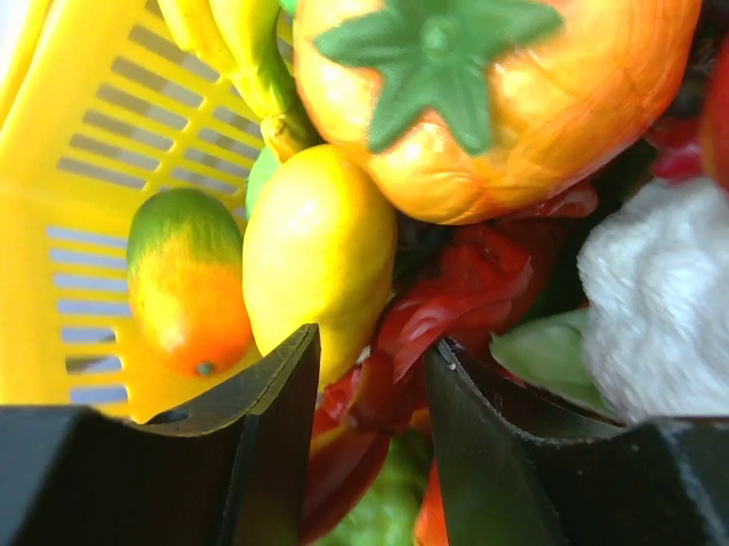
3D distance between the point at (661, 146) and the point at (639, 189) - 1 in.
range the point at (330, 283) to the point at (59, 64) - 6 in.
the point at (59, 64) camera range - 7 in.
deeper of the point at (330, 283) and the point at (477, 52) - The point at (330, 283).
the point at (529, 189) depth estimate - 4 in.
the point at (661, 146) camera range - 5 in.
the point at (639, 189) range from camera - 5 in.
